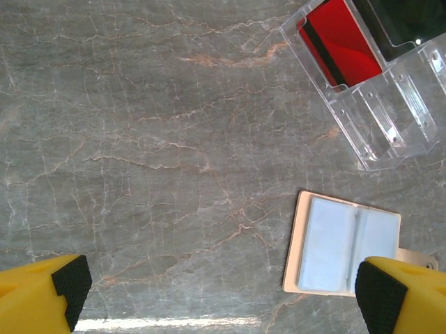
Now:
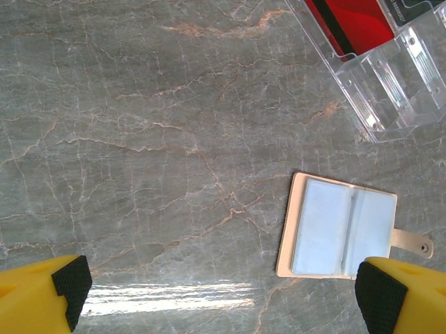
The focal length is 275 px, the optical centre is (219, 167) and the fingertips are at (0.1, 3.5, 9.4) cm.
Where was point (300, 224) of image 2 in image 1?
[306, 240]
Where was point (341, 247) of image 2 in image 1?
[346, 264]
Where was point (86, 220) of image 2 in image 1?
[106, 231]
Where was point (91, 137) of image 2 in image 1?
[114, 155]
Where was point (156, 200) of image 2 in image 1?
[170, 214]
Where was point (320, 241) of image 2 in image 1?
[325, 258]
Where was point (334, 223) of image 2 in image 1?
[338, 240]
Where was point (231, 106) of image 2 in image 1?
[241, 129]
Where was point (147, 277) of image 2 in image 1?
[160, 288]
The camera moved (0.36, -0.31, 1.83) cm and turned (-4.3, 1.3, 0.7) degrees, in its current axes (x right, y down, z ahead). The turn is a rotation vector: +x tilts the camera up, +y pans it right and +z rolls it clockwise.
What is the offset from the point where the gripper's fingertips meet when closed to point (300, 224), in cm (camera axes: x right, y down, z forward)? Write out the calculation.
Match in image 1: (306, 240)
Lens distortion: small
With the camera's turn undone = (306, 240) rotated by (4.3, -1.3, -0.7) degrees = (299, 217)
Disparity in y = 217 - 224 = -7 px, too small to triangulate
Estimated depth ≈ 27.1 cm
Right of the camera = (x - centre x) × depth / focal length = (300 - 219) × 27.1 / 275 = 8.0 cm
Down from the camera = (y - centre y) × depth / focal length = (224 - 167) × 27.1 / 275 = 5.6 cm
From the fingertips = (right, down, depth) - fingertips = (8.0, 5.6, 27.1) - (0.1, 3.5, 9.4) = (7.9, 2.1, 17.7) cm
Is that point where the fingertips would close? no
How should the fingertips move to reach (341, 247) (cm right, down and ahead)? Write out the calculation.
Match in image 1: (346, 264)
Lens distortion: small
With the camera's turn undone = (346, 264) rotated by (4.3, -1.3, -0.7) degrees = (337, 239)
Disparity in y = 239 - 247 = -8 px, too small to triangulate
Estimated depth ≈ 29.2 cm
Right of the camera = (x - centre x) × depth / focal length = (341 - 219) × 29.2 / 275 = 13.0 cm
Down from the camera = (y - centre y) × depth / focal length = (247 - 167) × 29.2 / 275 = 8.5 cm
From the fingertips = (right, down, depth) - fingertips = (13.0, 8.5, 29.2) - (0.1, 3.5, 9.4) = (12.9, 5.0, 19.8) cm
Is that point where the fingertips would close? no
